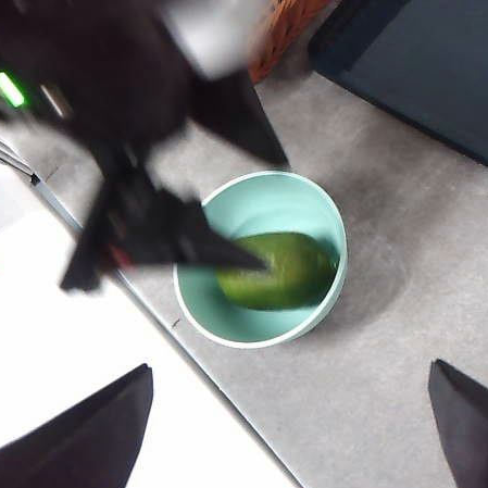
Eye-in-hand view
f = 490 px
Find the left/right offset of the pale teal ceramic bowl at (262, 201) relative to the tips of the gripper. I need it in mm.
From here, 21 mm to the left.
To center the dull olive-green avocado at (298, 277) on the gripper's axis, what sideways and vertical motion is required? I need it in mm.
You'd move 4 mm to the right and 49 mm down.
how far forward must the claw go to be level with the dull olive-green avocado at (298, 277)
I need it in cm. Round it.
About 18 cm.
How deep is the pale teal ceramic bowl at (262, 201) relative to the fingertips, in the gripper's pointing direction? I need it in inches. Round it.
About 9 in along the axis.
